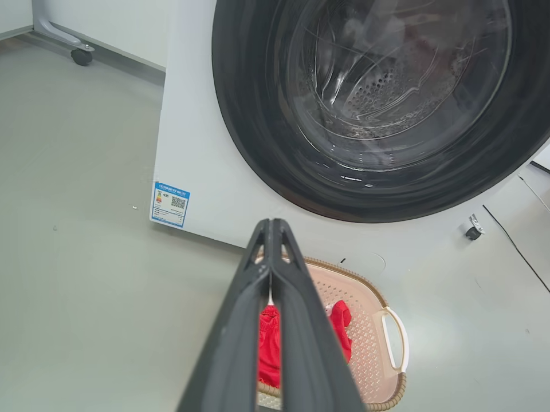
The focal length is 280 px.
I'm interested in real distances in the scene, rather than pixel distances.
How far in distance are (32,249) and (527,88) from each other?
84.8 cm

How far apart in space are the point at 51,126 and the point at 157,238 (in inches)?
18.47

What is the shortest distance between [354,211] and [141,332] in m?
0.438

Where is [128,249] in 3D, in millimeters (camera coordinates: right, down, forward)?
(-312, 93, 580)

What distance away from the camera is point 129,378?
0.411 meters

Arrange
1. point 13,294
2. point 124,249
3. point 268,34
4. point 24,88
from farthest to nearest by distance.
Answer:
1. point 24,88
2. point 124,249
3. point 13,294
4. point 268,34

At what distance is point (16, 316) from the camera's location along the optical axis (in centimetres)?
41.2

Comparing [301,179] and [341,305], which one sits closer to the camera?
[301,179]

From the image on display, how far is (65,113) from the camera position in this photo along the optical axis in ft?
2.658

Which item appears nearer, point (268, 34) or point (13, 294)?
point (268, 34)

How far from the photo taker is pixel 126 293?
0.511 m

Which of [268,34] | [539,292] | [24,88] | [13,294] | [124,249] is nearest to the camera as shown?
[268,34]

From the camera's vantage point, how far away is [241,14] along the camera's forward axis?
0.349 metres

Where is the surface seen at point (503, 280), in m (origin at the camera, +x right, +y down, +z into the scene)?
(1.008, 0.329, 1.197)

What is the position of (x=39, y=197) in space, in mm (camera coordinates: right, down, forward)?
(-508, -19, 578)

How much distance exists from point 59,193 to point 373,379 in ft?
2.450

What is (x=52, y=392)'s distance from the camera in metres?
0.365

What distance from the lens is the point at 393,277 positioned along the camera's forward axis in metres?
0.672

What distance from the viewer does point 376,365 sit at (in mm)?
476

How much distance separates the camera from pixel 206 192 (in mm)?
557

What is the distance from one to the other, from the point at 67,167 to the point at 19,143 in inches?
5.37

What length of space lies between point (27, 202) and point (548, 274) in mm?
2192

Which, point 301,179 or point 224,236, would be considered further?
point 224,236
